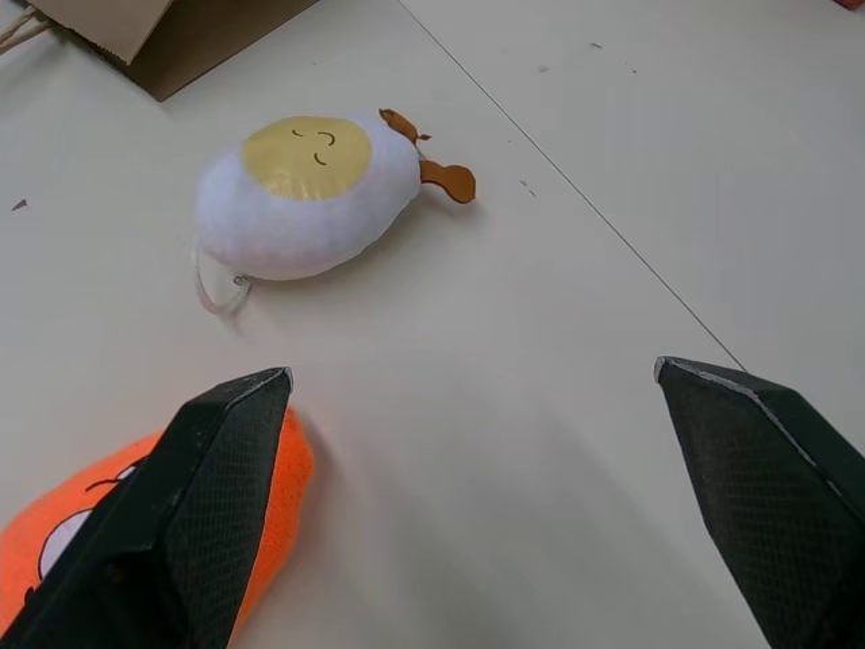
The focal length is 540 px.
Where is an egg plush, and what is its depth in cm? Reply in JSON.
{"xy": [303, 192], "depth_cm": 19.4}
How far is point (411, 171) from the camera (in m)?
0.218
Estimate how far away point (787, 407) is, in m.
0.071
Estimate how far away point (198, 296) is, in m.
0.217
